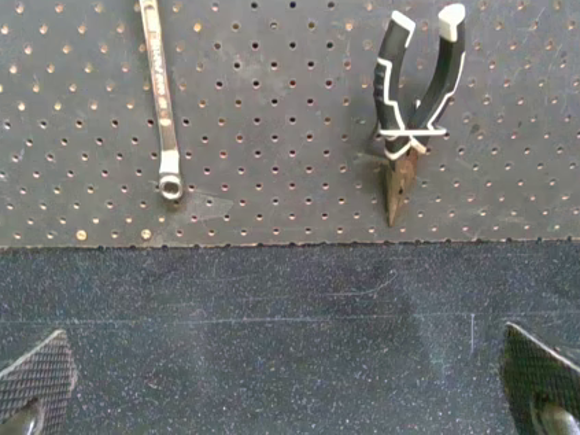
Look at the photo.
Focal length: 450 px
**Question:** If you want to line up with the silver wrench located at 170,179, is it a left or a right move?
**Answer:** left

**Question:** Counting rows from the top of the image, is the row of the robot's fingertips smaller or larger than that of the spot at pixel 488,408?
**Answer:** smaller

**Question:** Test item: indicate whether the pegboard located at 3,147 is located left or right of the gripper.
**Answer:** left

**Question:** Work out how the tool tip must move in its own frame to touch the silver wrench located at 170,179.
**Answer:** 9.2 cm to the left, then 6.6 cm down, then 22.1 cm forward

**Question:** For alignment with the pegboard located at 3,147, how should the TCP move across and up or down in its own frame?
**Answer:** 21.9 cm to the left, then 4.5 cm down

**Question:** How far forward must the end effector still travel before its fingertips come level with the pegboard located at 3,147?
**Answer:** approx. 22.5 cm

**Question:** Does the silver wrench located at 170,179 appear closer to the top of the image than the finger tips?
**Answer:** yes

